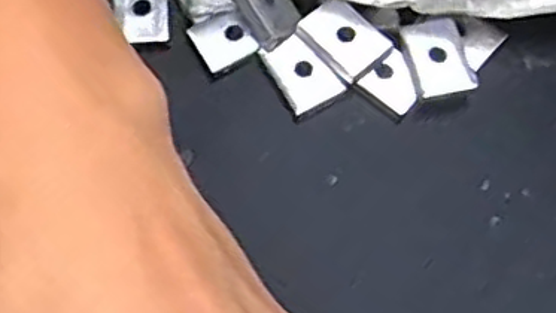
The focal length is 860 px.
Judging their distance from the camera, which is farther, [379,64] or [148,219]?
[379,64]

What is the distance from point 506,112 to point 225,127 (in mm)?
95

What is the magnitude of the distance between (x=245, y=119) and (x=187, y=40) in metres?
0.036

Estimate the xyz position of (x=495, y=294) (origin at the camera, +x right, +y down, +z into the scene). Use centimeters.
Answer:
(6.8, 4.3, 27.1)

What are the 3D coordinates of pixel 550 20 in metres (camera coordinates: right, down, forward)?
(0.094, -0.047, 0.295)

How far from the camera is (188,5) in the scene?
0.298 m

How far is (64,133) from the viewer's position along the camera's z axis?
0.737 feet

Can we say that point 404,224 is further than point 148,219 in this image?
Yes

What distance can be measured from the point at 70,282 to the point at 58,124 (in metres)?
0.043

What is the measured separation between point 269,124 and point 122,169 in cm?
7.4

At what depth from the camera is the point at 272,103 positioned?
0.959 ft

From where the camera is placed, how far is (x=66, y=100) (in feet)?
0.748

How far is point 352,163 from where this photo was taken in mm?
287

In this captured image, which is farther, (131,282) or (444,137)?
(444,137)

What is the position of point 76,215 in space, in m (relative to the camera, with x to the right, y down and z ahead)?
(-0.051, 0.015, 0.217)

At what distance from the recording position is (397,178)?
11.22 inches

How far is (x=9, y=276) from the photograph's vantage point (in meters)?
0.217

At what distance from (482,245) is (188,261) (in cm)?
10.5

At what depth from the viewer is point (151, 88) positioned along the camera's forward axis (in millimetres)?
250

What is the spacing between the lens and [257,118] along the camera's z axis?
11.44 inches

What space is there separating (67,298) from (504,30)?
0.175 metres
